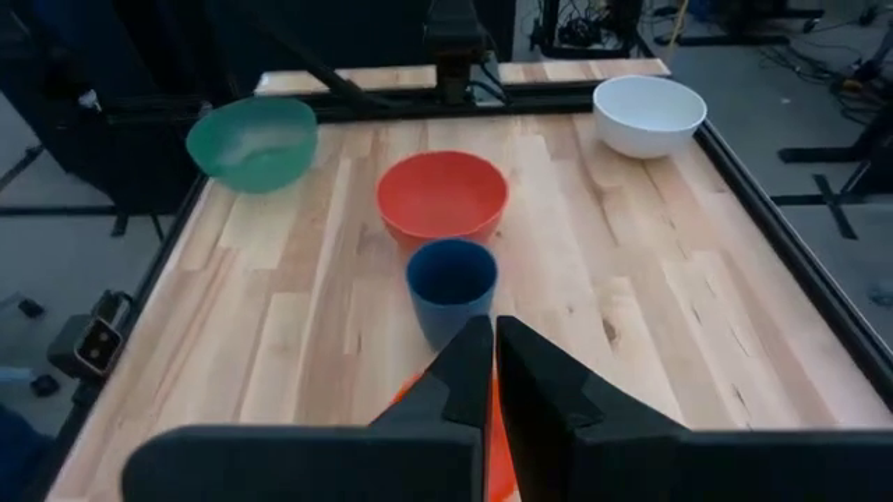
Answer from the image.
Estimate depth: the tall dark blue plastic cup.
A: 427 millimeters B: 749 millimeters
A: 427 millimeters
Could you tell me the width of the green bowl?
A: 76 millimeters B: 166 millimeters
B: 166 millimeters
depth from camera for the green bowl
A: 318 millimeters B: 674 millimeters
B: 674 millimeters
